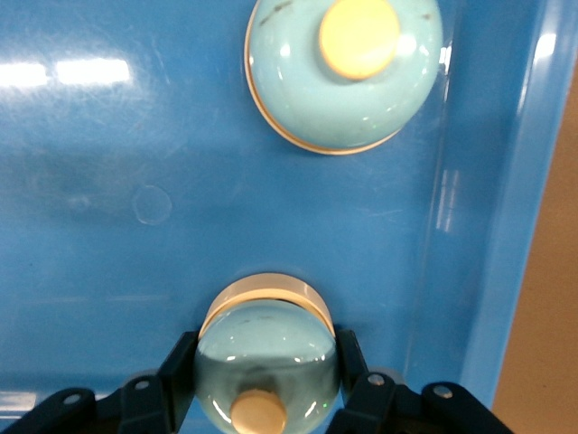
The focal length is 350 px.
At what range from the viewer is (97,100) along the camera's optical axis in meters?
0.129

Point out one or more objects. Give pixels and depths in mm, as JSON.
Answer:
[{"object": "bell", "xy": [269, 357], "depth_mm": 121}, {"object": "blue tray", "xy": [506, 234], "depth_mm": 115}]

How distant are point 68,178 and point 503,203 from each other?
0.522 feet

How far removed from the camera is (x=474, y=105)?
0.119 m

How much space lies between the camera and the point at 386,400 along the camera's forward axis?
0.102m

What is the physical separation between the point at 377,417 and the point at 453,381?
62 millimetres

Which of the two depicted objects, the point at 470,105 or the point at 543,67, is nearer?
the point at 543,67

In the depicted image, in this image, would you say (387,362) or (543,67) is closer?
(543,67)

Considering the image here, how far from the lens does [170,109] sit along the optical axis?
0.130 meters

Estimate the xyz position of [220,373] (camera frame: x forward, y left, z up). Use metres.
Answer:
(0.122, 0.025, -0.054)

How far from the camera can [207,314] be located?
14.7 centimetres

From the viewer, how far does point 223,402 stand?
4.79 inches

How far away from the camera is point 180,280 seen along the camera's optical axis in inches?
5.87

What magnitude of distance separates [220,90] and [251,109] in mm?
13

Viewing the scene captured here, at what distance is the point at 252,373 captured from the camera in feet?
0.393

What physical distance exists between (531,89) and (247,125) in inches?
3.65

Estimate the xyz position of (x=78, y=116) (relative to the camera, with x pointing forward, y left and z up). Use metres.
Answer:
(0.130, 0.080, 0.038)
